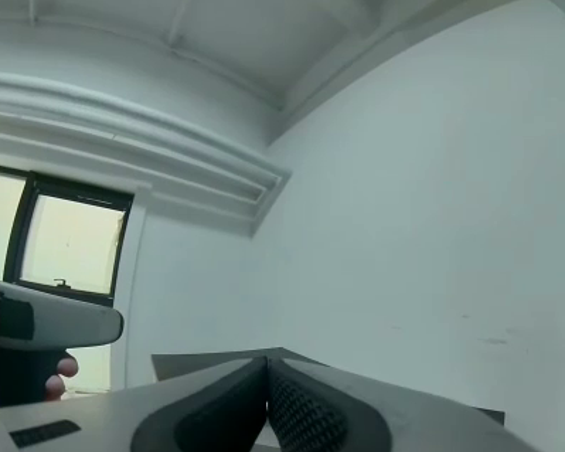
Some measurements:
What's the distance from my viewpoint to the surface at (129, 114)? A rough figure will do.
1.1 m.

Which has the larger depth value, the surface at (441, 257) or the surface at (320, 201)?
The surface at (320, 201).

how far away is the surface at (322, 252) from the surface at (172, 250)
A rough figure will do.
1.2 m.

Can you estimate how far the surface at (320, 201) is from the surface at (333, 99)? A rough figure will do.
0.9 m.

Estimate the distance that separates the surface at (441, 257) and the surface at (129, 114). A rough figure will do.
1.8 m.

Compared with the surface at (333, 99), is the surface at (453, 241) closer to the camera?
Yep.

